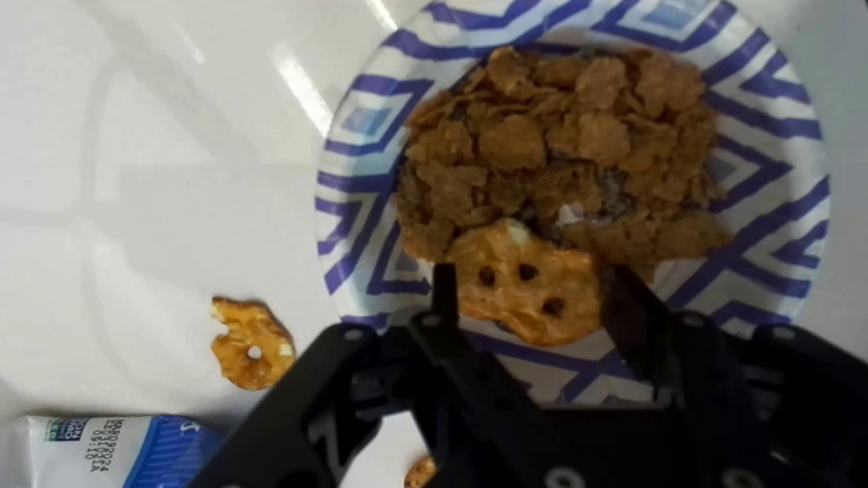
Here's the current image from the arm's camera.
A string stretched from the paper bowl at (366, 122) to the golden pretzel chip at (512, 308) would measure 78mm.
